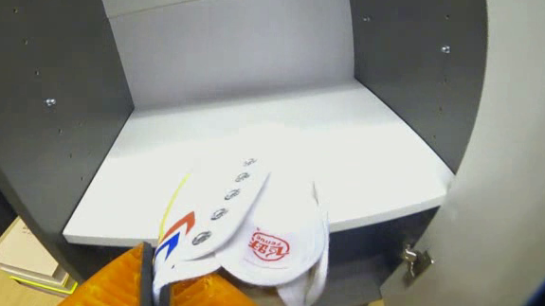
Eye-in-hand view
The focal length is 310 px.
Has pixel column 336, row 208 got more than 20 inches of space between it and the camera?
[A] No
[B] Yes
[A]

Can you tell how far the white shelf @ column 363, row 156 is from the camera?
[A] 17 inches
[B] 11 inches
[B]

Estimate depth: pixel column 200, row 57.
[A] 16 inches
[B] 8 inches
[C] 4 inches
[A]

